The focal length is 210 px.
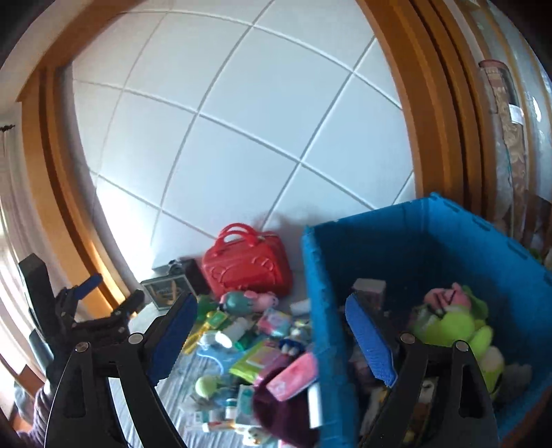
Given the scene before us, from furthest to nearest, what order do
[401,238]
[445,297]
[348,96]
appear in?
[348,96] > [401,238] > [445,297]

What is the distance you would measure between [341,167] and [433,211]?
368mm

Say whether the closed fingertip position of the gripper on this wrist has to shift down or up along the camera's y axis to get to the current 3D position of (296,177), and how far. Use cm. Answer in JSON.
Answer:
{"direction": "up", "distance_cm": 24.4}

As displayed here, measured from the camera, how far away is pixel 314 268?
0.36 m

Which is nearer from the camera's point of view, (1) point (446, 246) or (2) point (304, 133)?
(1) point (446, 246)

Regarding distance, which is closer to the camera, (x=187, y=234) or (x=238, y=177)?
(x=238, y=177)

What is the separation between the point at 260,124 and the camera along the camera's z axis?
0.67m

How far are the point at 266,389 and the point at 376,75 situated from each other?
3.399 ft

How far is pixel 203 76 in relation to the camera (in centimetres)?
59.0

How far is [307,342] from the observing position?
0.52 m

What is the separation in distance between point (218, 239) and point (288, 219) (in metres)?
0.28

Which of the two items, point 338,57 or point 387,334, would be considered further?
point 338,57

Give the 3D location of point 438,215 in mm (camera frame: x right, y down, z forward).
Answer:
(451, -52, 446)

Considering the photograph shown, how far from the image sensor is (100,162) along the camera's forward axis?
0.71 metres

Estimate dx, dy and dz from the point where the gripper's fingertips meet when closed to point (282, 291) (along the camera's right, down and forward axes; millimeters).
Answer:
(34, 159, 597)

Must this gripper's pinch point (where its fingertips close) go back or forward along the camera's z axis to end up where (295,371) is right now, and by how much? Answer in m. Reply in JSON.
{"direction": "forward", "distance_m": 0.213}

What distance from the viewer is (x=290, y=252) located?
34.17 inches

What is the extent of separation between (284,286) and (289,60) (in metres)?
0.81

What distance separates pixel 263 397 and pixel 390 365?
42.3 cm

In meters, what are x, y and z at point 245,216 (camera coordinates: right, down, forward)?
(-0.102, -0.072, 0.811)

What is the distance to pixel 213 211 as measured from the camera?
0.81 meters

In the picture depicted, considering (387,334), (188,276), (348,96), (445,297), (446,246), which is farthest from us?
(188,276)

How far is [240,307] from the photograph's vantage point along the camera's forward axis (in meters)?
0.64

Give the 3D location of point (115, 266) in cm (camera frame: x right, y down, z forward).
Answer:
(-87.2, 17.6, 93.9)

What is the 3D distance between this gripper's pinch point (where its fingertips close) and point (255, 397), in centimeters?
39.0

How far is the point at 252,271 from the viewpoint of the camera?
2.289 ft

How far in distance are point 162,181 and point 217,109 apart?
35.5 cm
